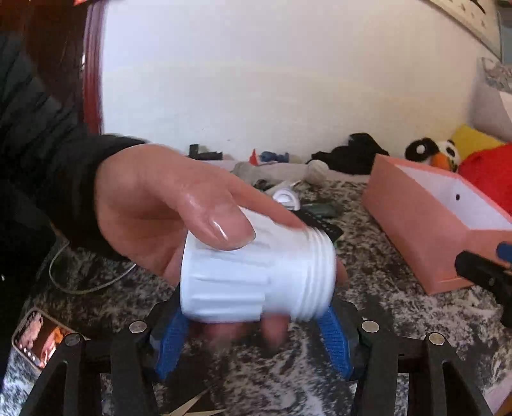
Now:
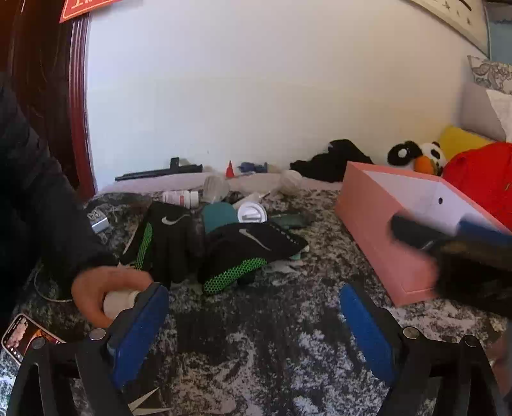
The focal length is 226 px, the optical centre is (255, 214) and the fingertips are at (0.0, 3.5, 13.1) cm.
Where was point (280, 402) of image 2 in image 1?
[338, 390]
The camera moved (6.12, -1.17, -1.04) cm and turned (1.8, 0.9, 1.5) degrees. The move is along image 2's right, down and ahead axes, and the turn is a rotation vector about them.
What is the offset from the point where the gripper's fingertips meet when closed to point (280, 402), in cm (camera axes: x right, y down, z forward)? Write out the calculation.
In image 1: (338, 390)
Lens distortion: too large to triangulate
Depth ≈ 17.6 cm
Right of the camera ≈ 2.6 cm
Down from the camera ≈ 19.6 cm
From the fingertips = (right, down, depth) − fingertips = (2.6, 19.6, 17.6) − (0.0, 3.5, 13.1) = (2.6, 16.1, 4.5) cm
If I closed now, would that point be between the fingertips? no
